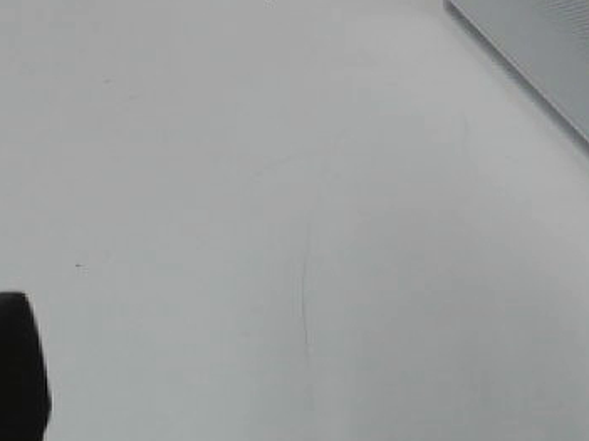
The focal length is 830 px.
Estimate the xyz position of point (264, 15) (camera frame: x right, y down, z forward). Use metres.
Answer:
(-0.020, -0.138, 0.557)

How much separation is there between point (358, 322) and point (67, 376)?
0.140 metres

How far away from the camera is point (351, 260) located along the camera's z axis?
0.433 m

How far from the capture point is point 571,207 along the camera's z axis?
17.33 inches

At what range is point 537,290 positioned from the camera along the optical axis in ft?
1.350

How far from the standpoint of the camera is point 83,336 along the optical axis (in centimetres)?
42.2

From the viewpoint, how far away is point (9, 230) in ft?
1.528

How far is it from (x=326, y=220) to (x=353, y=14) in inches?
6.80

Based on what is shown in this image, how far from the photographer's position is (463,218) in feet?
1.449

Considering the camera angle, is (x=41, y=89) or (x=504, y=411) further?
(x=41, y=89)

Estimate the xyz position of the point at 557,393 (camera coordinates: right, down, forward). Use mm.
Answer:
(122, 80, 378)

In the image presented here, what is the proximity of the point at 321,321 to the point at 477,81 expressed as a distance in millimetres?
191

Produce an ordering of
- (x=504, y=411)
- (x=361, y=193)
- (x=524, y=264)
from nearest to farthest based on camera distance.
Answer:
(x=504, y=411)
(x=524, y=264)
(x=361, y=193)

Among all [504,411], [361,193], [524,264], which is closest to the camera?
[504,411]

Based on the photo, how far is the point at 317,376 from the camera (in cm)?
39.6

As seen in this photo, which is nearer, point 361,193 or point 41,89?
point 361,193

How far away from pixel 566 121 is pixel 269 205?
182 mm

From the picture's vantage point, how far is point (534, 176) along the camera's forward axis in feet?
1.490

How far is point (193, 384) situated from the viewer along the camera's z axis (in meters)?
0.400

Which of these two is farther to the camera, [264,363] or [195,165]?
[195,165]

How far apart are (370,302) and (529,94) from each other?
176 millimetres

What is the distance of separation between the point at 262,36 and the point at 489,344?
26.1 centimetres

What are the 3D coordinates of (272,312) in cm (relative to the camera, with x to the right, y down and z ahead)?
(-1.1, 4.6, 41.9)
